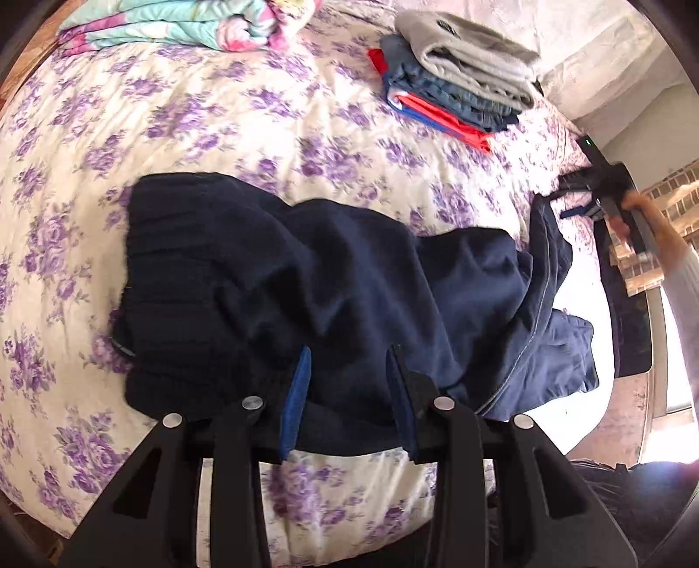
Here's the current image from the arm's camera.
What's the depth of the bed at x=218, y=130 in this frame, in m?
Somewhere near 0.190 m.
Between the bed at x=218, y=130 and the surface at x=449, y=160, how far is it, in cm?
Around 29.5 cm.
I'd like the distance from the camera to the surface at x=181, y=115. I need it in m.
Close to 0.177 m.
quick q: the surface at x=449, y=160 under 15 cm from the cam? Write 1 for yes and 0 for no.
0
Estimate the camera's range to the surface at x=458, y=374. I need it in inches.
It's 8.9 in away.
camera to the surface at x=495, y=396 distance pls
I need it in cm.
The depth is 21.8 cm.
